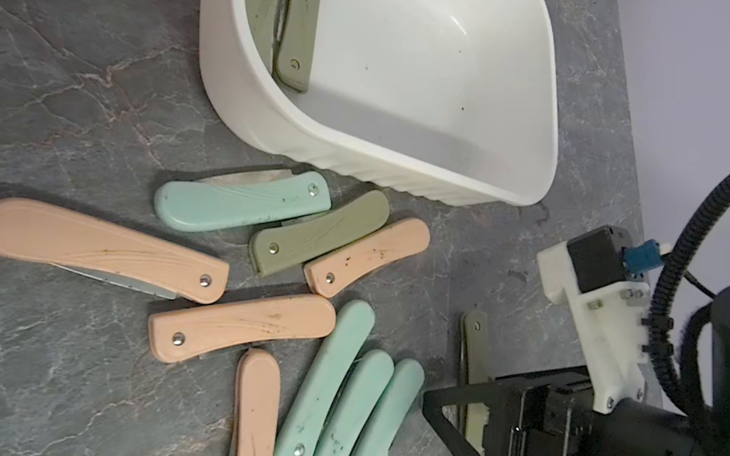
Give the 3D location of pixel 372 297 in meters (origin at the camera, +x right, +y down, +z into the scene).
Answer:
(0.005, 0.041, 0.323)

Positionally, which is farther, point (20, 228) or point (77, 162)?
point (77, 162)

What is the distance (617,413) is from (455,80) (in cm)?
25.4

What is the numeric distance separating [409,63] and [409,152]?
61 millimetres

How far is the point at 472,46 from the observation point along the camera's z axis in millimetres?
413

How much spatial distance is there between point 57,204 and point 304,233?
11.8cm

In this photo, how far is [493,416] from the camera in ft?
0.848

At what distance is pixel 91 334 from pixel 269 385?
8.4cm

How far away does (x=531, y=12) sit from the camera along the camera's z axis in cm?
38.0

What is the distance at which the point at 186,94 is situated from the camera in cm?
26.3

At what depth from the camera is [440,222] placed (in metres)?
0.376

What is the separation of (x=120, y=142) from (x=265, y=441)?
0.486ft

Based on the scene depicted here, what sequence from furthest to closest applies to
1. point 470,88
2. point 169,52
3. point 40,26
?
1. point 470,88
2. point 169,52
3. point 40,26

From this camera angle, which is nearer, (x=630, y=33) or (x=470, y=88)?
(x=470, y=88)

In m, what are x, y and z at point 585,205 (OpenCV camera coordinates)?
(0.220, -0.019, 0.526)

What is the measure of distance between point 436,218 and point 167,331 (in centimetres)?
20.6

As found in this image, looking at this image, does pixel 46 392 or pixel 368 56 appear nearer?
pixel 46 392

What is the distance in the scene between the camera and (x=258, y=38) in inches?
11.12

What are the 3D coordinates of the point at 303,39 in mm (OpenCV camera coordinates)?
(-36, -100, 305)

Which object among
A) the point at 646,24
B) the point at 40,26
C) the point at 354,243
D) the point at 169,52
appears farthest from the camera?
the point at 646,24

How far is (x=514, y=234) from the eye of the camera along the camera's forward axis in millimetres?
433

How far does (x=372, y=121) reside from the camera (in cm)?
34.5

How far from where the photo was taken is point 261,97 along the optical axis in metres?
0.222
